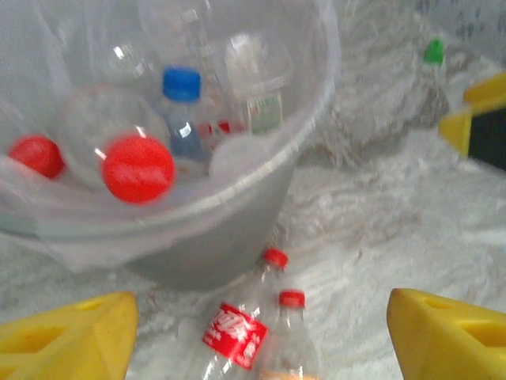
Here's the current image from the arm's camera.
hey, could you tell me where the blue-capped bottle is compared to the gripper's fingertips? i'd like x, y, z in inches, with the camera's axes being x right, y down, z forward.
(-2.5, -4.0, 6.0)
